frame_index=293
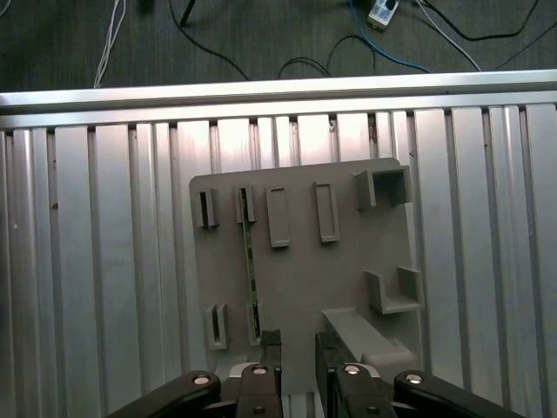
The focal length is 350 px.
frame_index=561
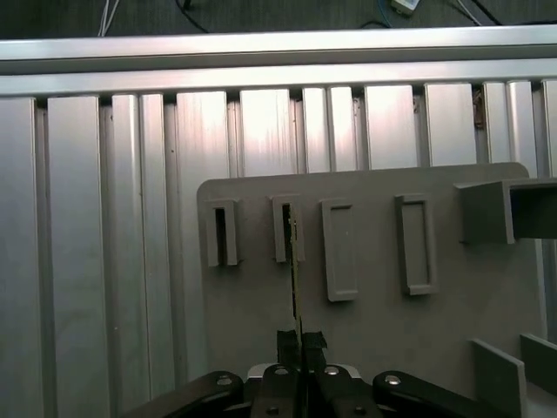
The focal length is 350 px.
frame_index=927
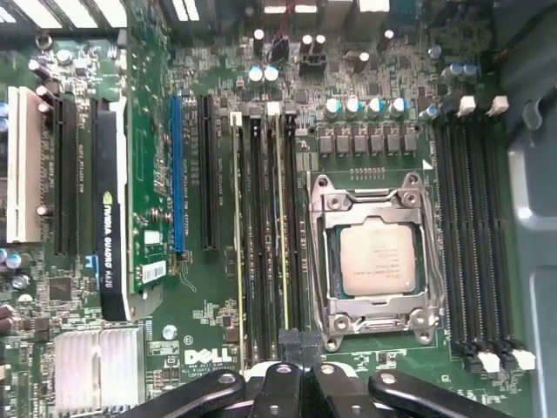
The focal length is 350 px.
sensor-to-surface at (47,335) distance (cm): 19.2
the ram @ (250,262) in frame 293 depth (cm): 32.2
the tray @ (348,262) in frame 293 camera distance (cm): 33.3
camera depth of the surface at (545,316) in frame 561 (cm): 21.9
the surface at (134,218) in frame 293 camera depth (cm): 33.6
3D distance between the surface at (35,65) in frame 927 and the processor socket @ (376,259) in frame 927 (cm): 22.4
